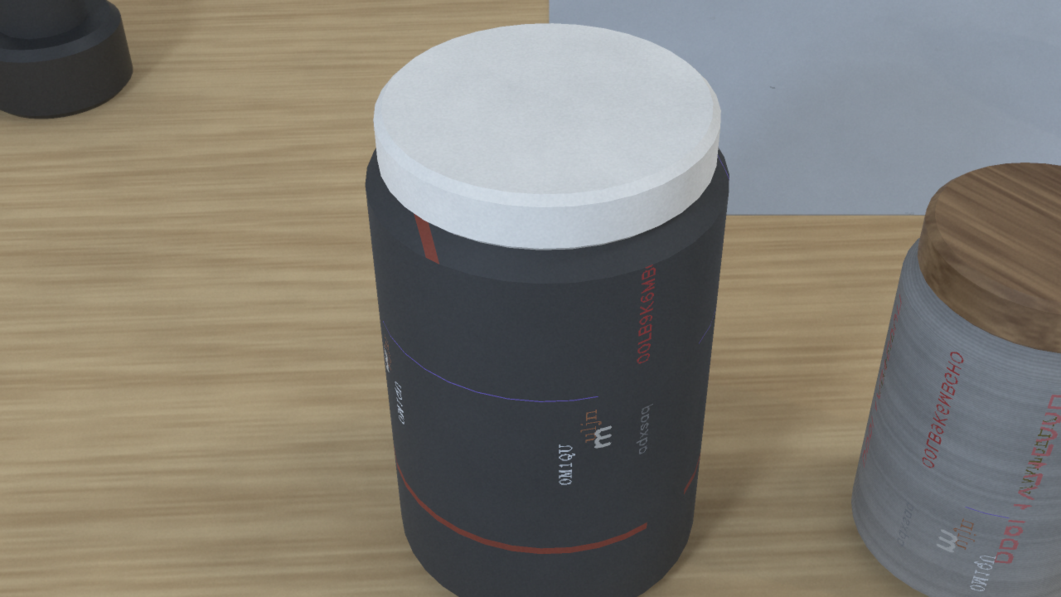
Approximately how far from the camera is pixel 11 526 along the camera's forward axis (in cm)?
39.2

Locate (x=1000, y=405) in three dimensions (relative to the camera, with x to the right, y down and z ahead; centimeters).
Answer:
(11.5, 2.6, 31.1)

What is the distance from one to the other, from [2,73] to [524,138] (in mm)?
364

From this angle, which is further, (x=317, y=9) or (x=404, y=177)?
(x=317, y=9)

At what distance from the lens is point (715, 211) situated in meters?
0.30

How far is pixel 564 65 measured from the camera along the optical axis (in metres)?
0.32

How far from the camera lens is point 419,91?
305mm

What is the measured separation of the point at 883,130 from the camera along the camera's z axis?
56.4 cm

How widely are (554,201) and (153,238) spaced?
283mm

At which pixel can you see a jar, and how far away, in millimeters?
[547, 304], 284 millimeters

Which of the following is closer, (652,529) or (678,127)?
(678,127)

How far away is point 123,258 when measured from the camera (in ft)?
1.63

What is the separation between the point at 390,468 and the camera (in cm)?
40.9

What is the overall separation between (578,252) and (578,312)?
1.4 centimetres

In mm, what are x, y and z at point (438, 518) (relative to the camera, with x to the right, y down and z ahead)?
(-25, 60, 346)

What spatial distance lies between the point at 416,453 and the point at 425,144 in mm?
92

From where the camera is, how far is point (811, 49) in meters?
0.62

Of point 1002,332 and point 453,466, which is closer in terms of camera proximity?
point 1002,332
